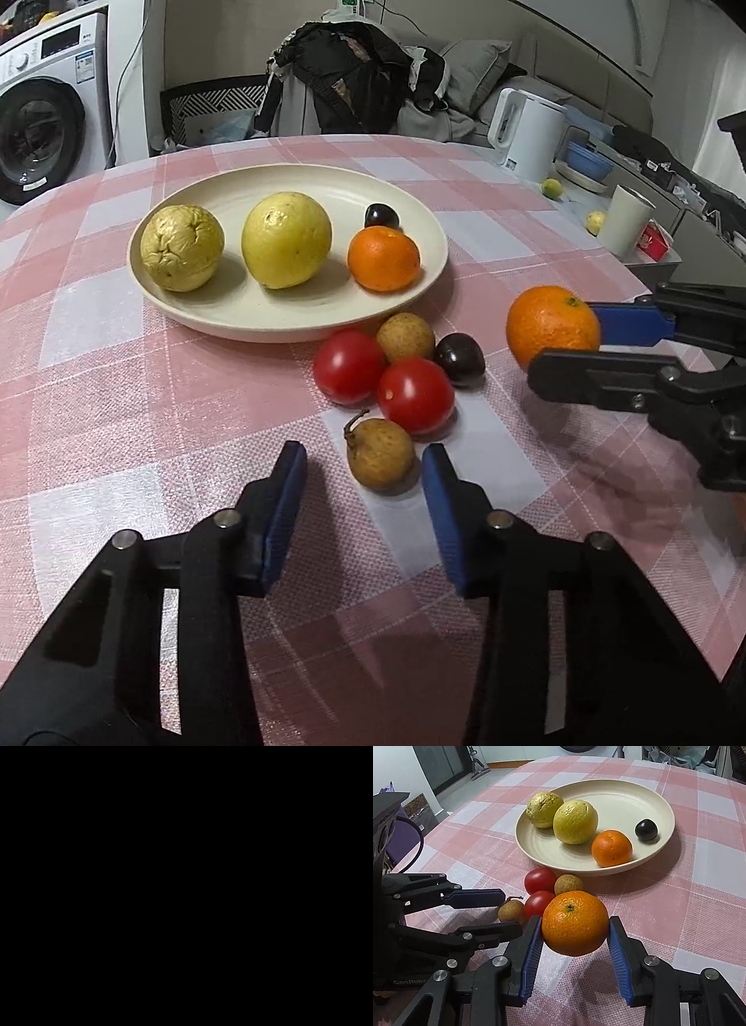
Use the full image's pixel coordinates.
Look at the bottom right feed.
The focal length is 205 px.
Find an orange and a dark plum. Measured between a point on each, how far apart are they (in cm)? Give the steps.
Orange: pixel (575, 922), depth ≈ 10.4 cm
Dark plum: pixel (645, 830), depth ≈ 21.4 cm
Offset across the image ≈ 10.7 cm
Depth offset = 21.4 - 10.4 = 11.0 cm
Straight-line distance = √(offset across the image² + depth offset²) = √(10.7² + 11.0²) = 15.3 cm
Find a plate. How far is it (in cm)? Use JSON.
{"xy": [652, 801], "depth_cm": 25.7}
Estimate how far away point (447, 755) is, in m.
1.713
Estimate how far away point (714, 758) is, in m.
0.985
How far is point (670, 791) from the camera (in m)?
0.307
